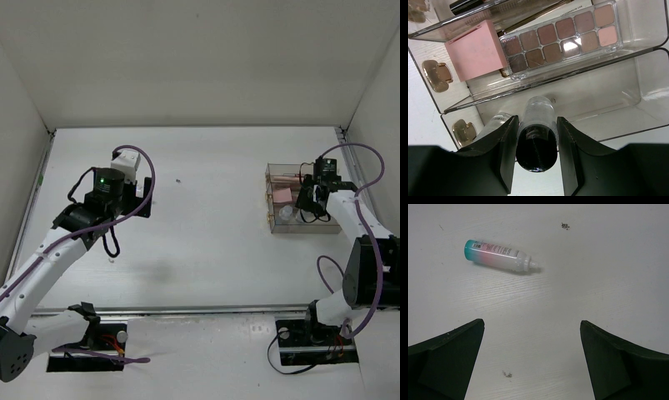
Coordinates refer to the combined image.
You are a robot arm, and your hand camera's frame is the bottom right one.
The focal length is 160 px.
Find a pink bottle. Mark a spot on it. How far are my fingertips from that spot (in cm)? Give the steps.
Where the fingertips would meet: at (531, 322), depth ≈ 14.9 cm
Pink bottle: at (499, 255), depth ≈ 32.2 cm
Forward = object depth - fingertip depth = 32.2 - 14.9 = 17.3 cm
Right of the fingertips ≈ -6.9 cm
Down from the fingertips ≈ -11.6 cm
Distance = sqrt(forward^2 + right^2 + down^2) = sqrt(17.3^2 + (-6.9)^2 + (-11.6)^2) = 21.9 cm
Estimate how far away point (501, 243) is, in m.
0.370
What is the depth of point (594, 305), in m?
0.346
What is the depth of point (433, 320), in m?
0.358
